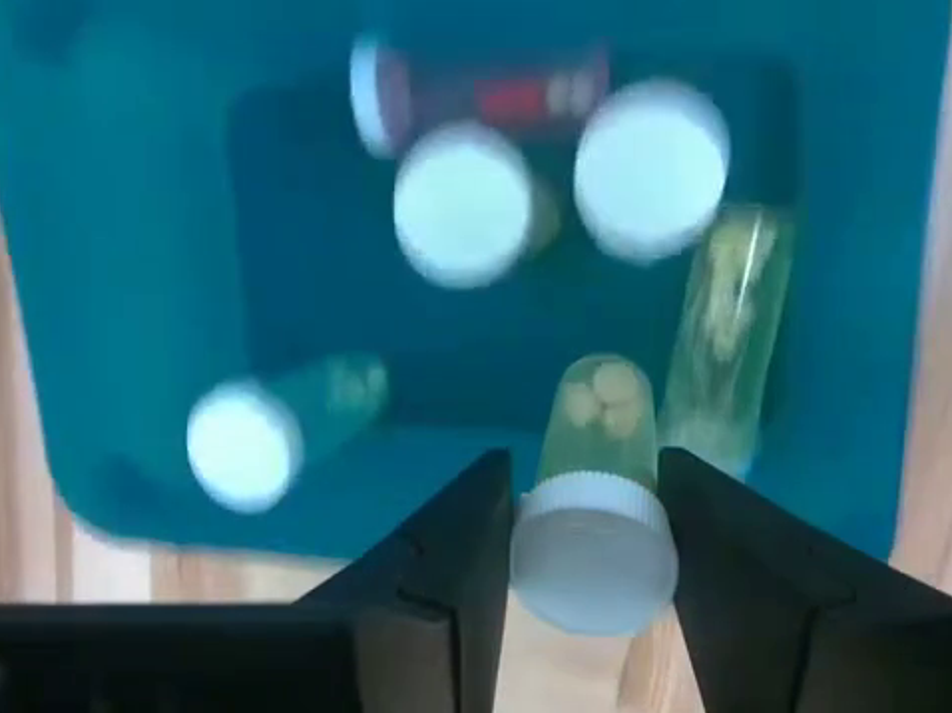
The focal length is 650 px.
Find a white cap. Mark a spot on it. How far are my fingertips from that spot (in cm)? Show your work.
Where the fingertips would meet: at (586, 472), depth ~ 10.9 cm
White cap: at (594, 550), depth ~ 8.6 cm
Ahead = object depth - fingertip depth = 8.6 - 10.9 = -2.3 cm
Right of the fingertips ~ -0.1 cm
Down from the fingertips ~ 0.7 cm
Total distance = sqrt(ahead**2 + right**2 + down**2) = sqrt((-2.3)**2 + (-0.1)**2 + 0.7**2) = 2.4 cm
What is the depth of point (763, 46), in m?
0.156
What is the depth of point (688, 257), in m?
0.171
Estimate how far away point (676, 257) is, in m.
0.172
